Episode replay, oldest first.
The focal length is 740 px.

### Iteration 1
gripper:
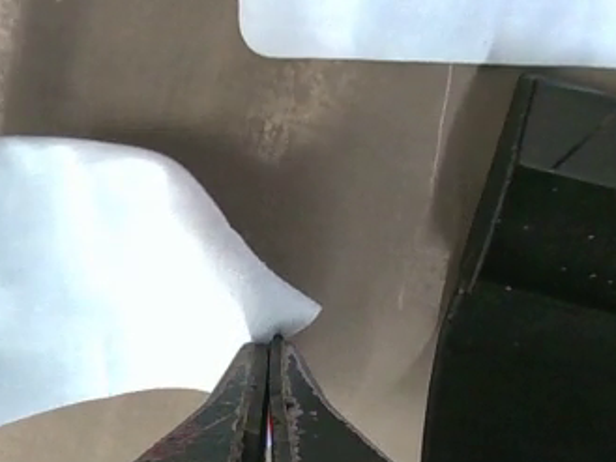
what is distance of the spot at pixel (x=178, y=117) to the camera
20.0 centimetres

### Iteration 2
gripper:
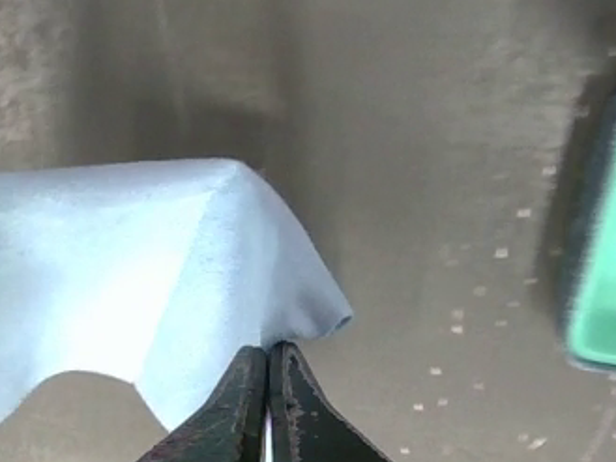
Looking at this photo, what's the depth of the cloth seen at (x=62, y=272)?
14.4 centimetres
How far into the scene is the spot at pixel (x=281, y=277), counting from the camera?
14.0 centimetres
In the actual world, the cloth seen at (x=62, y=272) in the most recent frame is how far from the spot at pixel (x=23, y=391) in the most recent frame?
3.1 centimetres
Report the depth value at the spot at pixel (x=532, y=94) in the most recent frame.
17.2 centimetres
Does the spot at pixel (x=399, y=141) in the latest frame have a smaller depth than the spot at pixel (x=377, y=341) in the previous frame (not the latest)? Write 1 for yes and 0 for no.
1
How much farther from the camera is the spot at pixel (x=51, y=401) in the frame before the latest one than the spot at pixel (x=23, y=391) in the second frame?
3.7 centimetres
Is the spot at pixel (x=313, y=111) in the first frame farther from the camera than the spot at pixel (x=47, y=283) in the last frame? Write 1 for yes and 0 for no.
1
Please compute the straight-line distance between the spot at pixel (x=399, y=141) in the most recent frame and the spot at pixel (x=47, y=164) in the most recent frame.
9.0 centimetres
